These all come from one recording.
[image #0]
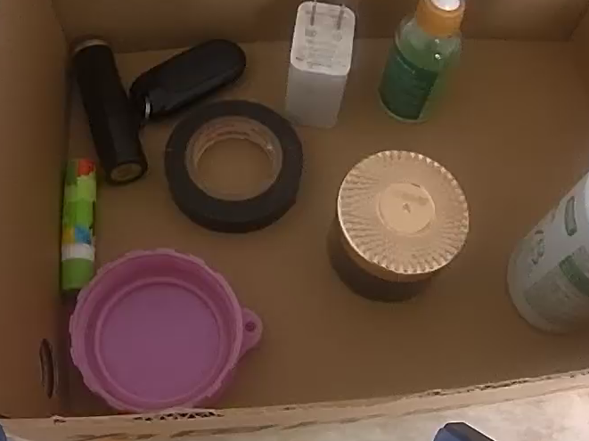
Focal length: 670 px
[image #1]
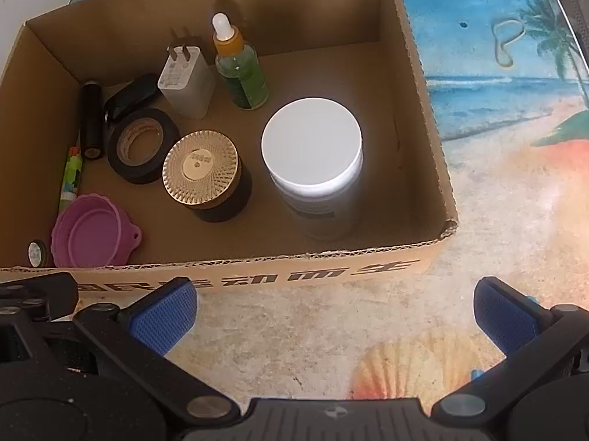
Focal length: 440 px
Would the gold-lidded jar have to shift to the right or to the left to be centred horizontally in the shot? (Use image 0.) left
